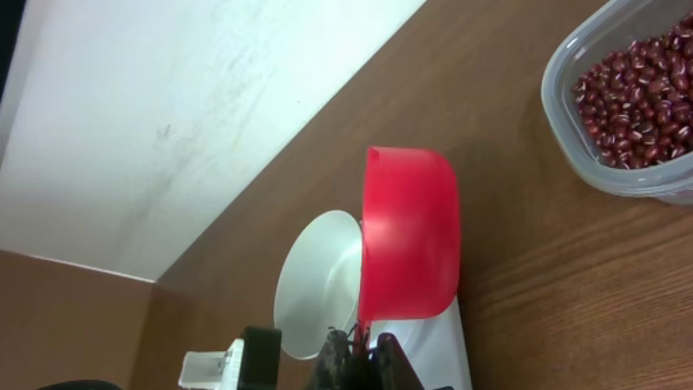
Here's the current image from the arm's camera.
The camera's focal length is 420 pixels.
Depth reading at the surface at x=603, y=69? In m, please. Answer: Around 0.238m.
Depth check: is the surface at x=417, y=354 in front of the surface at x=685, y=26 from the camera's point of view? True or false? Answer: False.
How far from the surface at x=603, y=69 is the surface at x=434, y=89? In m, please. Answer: Around 0.229m.
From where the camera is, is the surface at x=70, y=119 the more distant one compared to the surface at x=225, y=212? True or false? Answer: False.
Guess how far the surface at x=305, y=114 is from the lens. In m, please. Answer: Around 0.688m.
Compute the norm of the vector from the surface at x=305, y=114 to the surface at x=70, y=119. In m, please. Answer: Around 0.372m.
